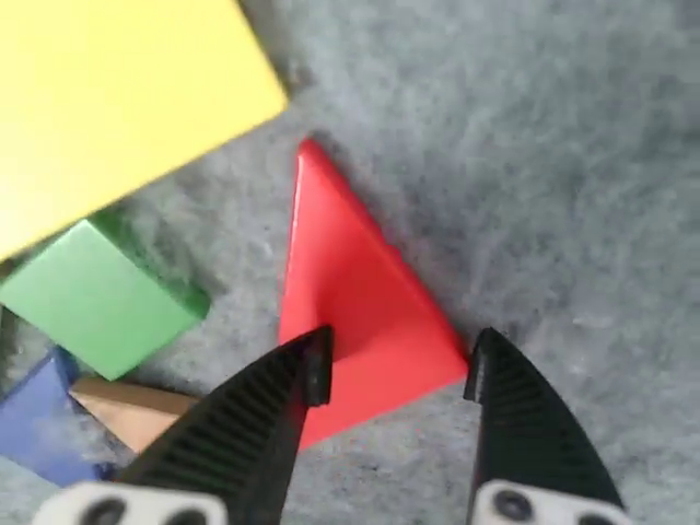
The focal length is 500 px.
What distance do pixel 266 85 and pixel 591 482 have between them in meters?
0.082

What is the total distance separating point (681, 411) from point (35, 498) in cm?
20.3

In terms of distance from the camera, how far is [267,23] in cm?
8.5

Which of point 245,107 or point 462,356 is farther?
point 462,356

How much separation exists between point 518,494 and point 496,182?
0.054 metres

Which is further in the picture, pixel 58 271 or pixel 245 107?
pixel 58 271

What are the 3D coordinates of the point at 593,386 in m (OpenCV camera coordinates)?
(0.060, 0.032, 0.121)

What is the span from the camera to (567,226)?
9.9 centimetres

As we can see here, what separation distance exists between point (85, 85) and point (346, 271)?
2.36 inches

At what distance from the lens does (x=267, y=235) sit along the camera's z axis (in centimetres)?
10.7

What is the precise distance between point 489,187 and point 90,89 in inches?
2.91

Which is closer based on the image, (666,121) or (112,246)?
(666,121)

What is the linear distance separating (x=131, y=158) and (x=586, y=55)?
81 millimetres

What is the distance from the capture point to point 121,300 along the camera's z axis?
114mm

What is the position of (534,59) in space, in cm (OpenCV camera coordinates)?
(3.2, -3.3, 8.3)

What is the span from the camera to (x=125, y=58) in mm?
82

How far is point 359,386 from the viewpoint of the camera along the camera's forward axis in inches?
5.04

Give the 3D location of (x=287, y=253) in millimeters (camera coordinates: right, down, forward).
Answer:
(-12, -1, 109)

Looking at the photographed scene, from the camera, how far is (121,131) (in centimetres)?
8.9

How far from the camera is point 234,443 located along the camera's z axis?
0.289ft

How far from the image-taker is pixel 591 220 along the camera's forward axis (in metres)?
0.097
